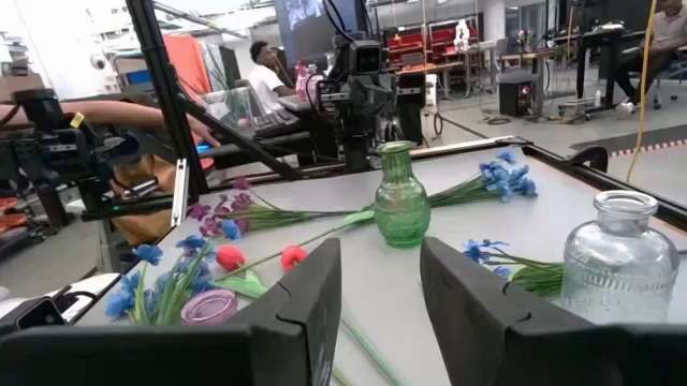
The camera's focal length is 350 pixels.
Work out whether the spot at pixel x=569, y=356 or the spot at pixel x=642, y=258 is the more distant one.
spot at pixel x=642, y=258
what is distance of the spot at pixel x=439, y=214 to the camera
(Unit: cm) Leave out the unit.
53.8
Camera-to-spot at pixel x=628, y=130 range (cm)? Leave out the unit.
342.6
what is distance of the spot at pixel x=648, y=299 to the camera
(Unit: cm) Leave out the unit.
21.0
